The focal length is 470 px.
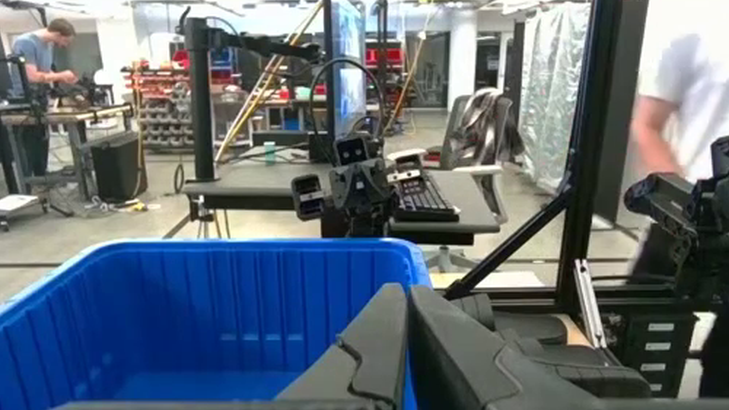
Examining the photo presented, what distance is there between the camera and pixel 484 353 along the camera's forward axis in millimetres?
70

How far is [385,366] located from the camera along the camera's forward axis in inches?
2.58

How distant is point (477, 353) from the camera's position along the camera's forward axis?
2.76 inches

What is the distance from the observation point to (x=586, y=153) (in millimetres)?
732

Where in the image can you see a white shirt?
(723, 101)

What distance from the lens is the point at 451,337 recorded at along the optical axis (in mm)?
76

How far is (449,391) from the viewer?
71mm
